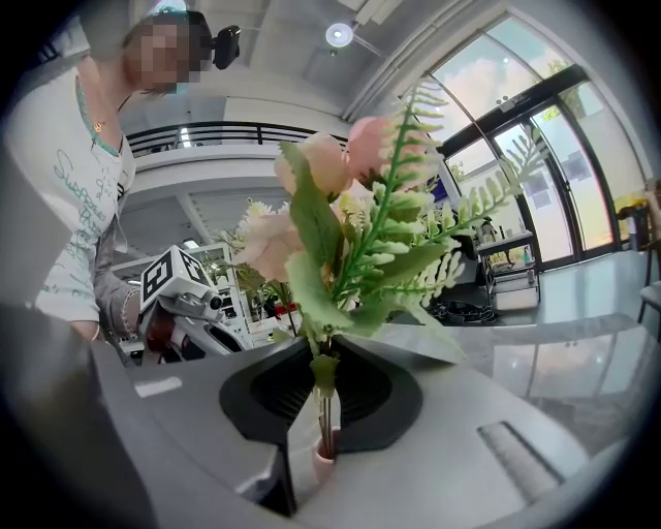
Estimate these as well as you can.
Please tell me the depth of point column 238, row 214 as seen from the camera. Use a full sentence.
=> The distance between the camera and point column 238, row 214 comes out to 287 cm.
Depth to point column 454, row 328, please. Use a full sentence.
=> Looking through the camera, point column 454, row 328 is about 37 cm away.
What's the z-distance of point column 187, row 227 from the camera? Use a full sentence.
=> Point column 187, row 227 is at a depth of 256 cm.
From where the camera is, is point column 282, row 197 the more distant one compared to point column 190, row 210? Answer yes or no.
=> yes
